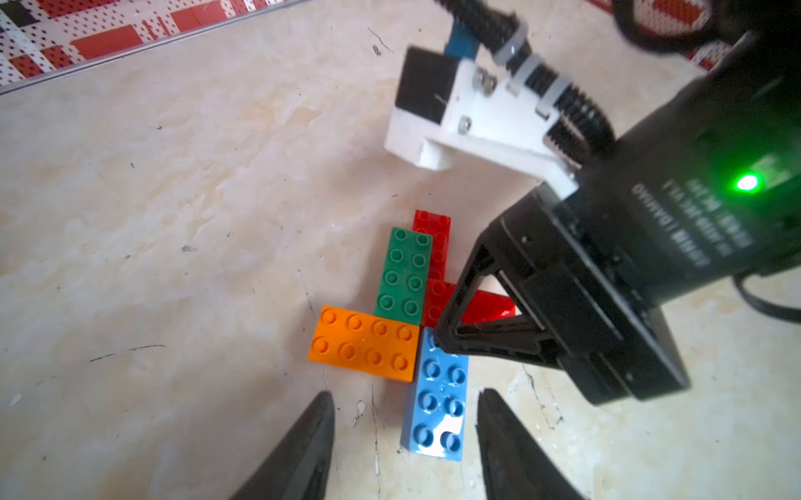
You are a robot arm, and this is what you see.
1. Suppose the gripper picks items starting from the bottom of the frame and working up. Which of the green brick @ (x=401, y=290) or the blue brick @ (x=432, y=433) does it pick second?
The green brick.
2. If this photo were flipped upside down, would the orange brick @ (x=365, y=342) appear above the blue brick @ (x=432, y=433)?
No.
